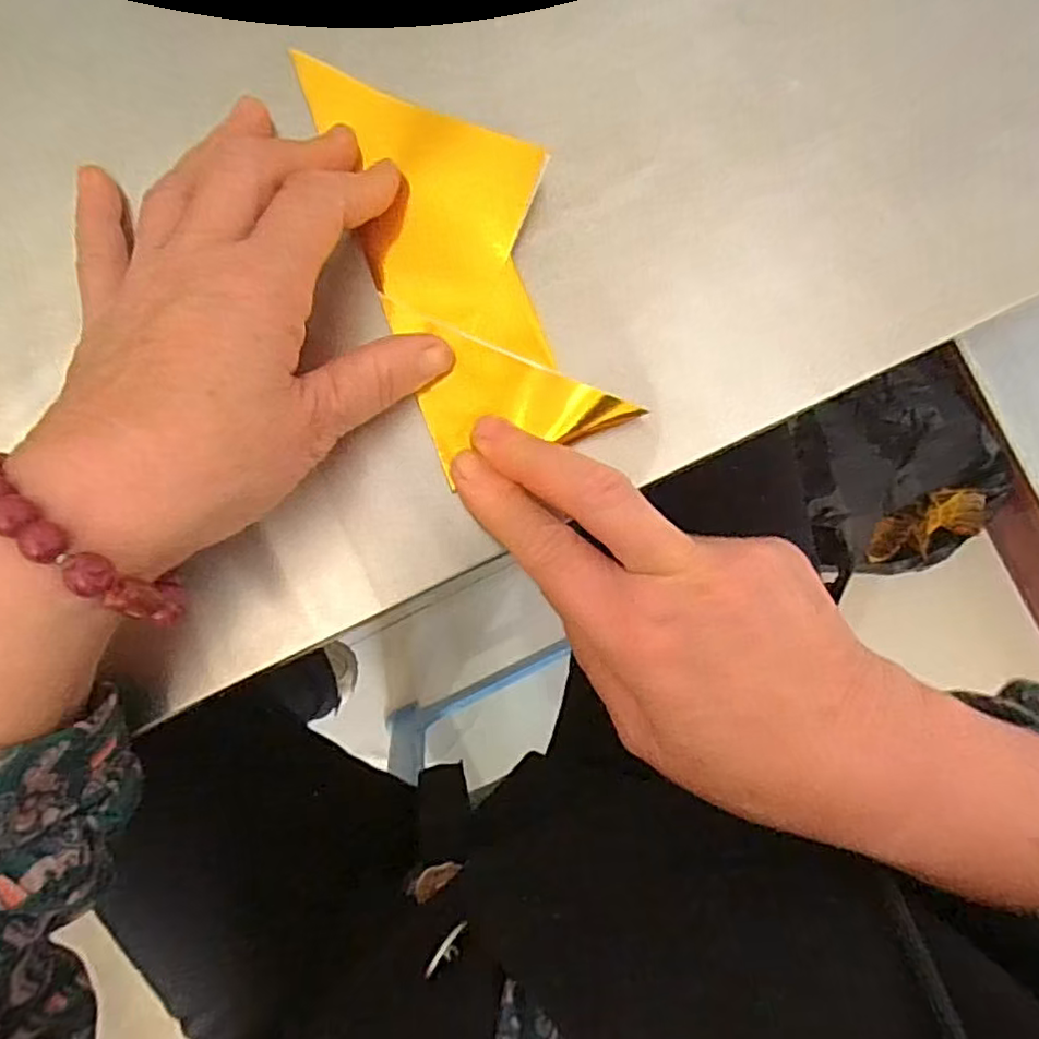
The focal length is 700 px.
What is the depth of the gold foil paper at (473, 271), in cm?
25.2
